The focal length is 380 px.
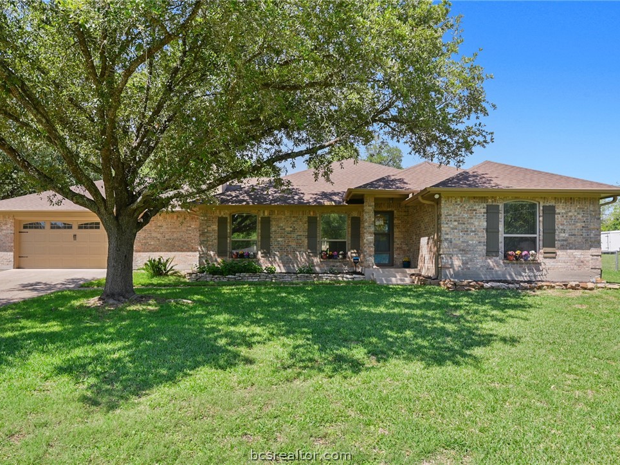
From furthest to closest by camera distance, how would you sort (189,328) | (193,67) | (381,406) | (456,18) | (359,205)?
(359,205) → (456,18) → (193,67) → (189,328) → (381,406)

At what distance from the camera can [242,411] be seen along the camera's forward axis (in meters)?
3.36

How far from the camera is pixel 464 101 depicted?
31.2 feet

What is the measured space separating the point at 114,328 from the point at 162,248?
970 centimetres

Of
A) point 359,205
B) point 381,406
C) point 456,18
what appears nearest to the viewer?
point 381,406

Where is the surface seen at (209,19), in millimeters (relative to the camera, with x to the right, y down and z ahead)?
(-1637, -3479, 6180)

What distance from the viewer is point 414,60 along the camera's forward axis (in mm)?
7826

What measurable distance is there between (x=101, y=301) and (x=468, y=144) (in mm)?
9486

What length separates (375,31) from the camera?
23.7 feet

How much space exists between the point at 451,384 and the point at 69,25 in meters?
8.04

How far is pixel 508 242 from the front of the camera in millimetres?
11527

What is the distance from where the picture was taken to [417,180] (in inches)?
558

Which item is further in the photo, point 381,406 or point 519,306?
point 519,306

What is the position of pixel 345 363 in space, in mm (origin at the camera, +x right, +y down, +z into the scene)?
(416, 1566, 4551)

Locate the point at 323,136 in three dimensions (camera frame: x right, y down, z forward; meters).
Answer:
(0.32, -2.36, 9.34)

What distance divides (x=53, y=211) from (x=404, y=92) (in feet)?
46.9

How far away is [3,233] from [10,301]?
28.2 ft

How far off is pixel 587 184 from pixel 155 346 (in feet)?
40.3

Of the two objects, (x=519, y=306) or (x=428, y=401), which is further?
(x=519, y=306)

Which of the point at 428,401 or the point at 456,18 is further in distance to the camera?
the point at 456,18

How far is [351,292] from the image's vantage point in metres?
10.0

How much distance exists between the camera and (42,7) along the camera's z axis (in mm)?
6461

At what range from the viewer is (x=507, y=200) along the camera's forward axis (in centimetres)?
1147
